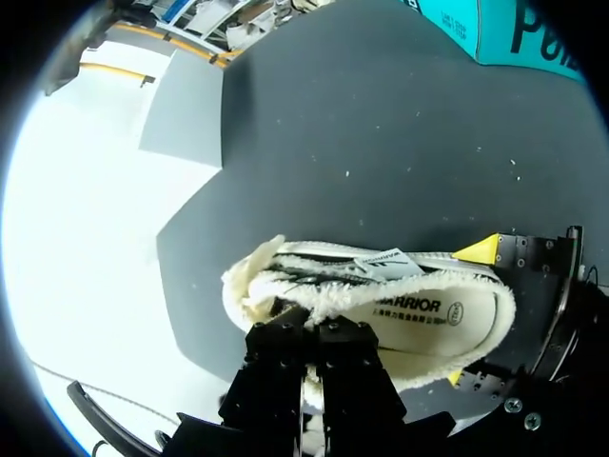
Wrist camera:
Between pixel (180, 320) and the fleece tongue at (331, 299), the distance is 19 inches.
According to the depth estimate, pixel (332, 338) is 3 inches from the camera.
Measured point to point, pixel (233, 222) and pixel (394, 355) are 10 inches apart.
